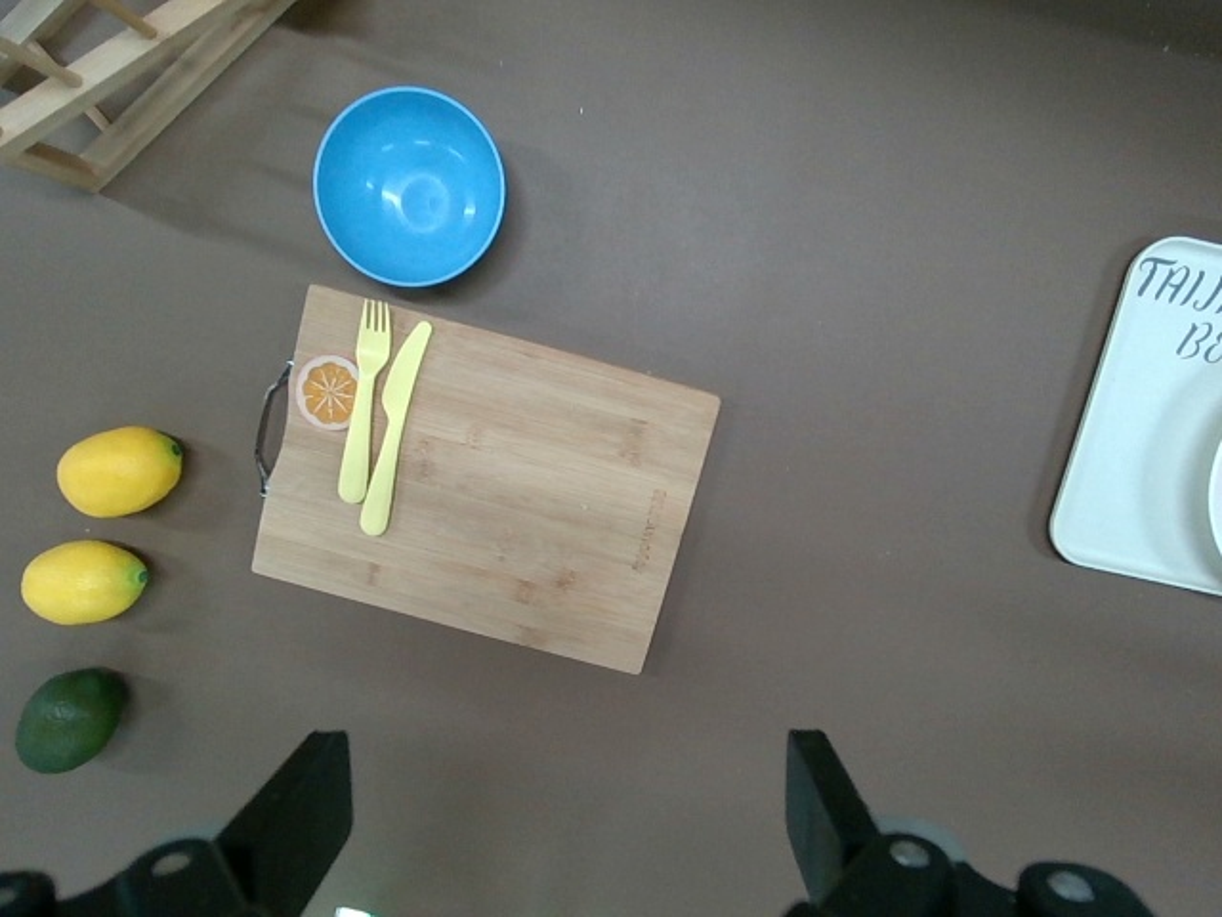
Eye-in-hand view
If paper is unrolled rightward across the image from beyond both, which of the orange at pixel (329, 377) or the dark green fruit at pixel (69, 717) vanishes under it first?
The dark green fruit
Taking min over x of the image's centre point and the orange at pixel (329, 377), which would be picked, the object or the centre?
The object
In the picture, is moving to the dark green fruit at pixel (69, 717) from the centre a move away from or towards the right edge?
Away from
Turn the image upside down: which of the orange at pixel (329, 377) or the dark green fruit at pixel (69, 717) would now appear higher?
The dark green fruit
